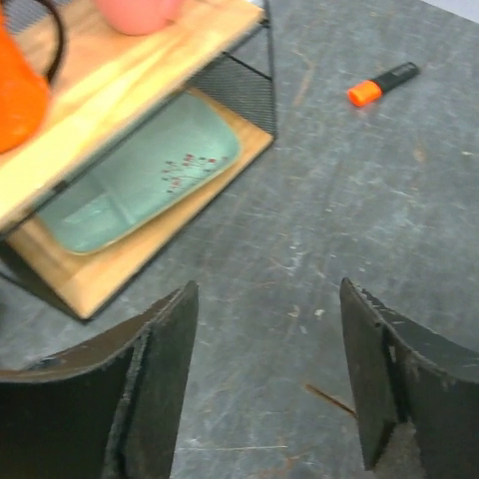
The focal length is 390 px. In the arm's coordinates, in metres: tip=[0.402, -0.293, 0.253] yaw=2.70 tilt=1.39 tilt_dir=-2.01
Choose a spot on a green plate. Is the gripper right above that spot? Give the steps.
Green plate: pixel (186, 145)
Going straight down, the gripper lands at: (288, 387)
Error right in the image ≈ -0.109 m
Error up in the image ≈ 0.258 m
Image right, in the arm's axes = (cos(yaw), sin(yaw)) = (cos(2.70), sin(2.70)) = (-0.904, 0.427)
Image up, in the arm's axes = (-sin(yaw), cos(yaw)) = (-0.427, -0.904)
Move = error right × image right + error up × image up = -0.109 × (-0.904, 0.427) + 0.258 × (-0.427, -0.904) = (-0.012, -0.280) m
Goal = tip + move = (0.402, -0.293) + (-0.012, -0.280) = (0.390, -0.573) m
Distance to move = √((-0.012)² + (-0.280)²) = 0.280 m
Lined up (within 0.02 m)? 0.280 ≥ 0.02, so no
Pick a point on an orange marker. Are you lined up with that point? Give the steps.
Orange marker: pixel (370, 90)
Going straight down, the gripper lands at: (288, 387)
Error right in the image ≈ 0.114 m
Error up in the image ≈ 0.348 m
Image right, in the arm's axes = (cos(yaw), sin(yaw)) = (cos(2.70), sin(2.70)) = (-0.904, 0.427)
Image up, in the arm's axes = (-sin(yaw), cos(yaw)) = (-0.427, -0.904)
Move = error right × image right + error up × image up = 0.114 × (-0.904, 0.427) + 0.348 × (-0.427, -0.904) = (-0.252, -0.266) m
Goal = tip + move = (0.402, -0.293) + (-0.252, -0.266) = (0.150, -0.559) m
Distance to move = √((-0.252)² + (-0.266)²) = 0.366 m
Lined up (within 0.02 m)? 0.366 ≥ 0.02, so no
